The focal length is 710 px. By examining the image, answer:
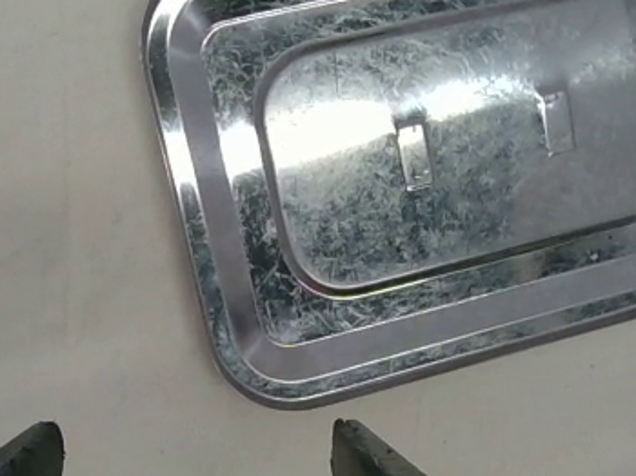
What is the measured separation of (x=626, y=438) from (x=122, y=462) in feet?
0.697

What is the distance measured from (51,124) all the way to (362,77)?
0.369 feet

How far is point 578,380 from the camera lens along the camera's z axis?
11.90 inches

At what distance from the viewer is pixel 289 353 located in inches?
10.43

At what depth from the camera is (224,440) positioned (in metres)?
0.263

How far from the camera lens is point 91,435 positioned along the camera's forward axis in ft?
0.817

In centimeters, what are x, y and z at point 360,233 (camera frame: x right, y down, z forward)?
(1.5, -0.1, 27.0)

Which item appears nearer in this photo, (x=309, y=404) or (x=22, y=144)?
(x=22, y=144)

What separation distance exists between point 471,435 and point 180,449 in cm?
11.9

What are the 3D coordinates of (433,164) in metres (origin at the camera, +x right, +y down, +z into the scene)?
(0.043, -0.027, 0.278)

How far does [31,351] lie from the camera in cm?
24.1

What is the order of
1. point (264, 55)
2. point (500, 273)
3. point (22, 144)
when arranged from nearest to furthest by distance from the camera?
point (22, 144)
point (264, 55)
point (500, 273)

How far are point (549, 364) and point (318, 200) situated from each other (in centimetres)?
12.0

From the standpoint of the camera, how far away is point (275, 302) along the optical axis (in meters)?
0.264

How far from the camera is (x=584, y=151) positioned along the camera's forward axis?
0.971 ft

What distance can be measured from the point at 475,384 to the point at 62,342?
163 mm

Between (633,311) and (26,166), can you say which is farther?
(633,311)

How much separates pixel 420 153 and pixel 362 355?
0.259 feet

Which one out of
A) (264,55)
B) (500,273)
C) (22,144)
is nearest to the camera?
(22,144)

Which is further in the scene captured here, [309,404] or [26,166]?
[309,404]

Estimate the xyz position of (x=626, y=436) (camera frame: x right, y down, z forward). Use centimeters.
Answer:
(13.1, 8.6, 31.0)

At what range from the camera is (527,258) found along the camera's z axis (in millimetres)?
292

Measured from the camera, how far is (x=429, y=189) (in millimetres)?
278
